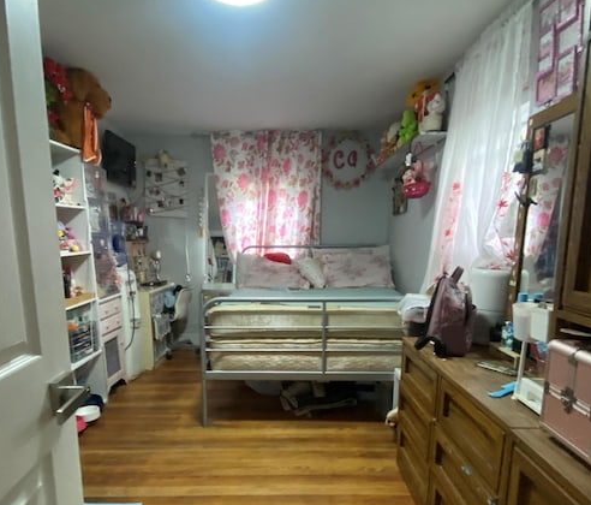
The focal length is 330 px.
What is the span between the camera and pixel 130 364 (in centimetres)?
291

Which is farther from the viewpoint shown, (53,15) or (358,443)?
(358,443)

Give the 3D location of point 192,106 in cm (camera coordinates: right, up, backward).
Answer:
(-87, 123, -275)

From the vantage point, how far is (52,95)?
6.45 feet

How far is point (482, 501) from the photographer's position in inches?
42.6

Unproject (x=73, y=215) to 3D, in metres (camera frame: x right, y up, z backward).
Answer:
(-1.59, 0.26, -2.32)

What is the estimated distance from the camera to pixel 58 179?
2.14 metres

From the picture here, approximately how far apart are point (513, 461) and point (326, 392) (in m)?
1.70

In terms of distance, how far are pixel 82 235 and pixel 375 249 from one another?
2611 millimetres

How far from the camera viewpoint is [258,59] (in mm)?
1996

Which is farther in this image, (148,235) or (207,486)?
(148,235)

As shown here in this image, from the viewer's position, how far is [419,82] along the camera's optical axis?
2316 mm

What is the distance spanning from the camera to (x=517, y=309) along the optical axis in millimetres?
1176

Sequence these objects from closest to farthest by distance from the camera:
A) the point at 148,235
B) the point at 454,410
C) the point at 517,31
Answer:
the point at 454,410 < the point at 517,31 < the point at 148,235

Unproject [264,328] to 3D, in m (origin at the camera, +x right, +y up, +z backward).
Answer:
(-0.21, -0.51, -2.23)

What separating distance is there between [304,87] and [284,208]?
1.38m

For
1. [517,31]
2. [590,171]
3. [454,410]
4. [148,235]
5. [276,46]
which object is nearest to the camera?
[590,171]

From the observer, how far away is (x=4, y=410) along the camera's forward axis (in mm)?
545

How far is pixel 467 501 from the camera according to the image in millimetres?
1175

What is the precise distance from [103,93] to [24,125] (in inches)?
79.5

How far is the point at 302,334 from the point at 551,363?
151 centimetres

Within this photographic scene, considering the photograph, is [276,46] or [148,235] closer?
[276,46]

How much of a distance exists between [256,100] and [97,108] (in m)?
1.16
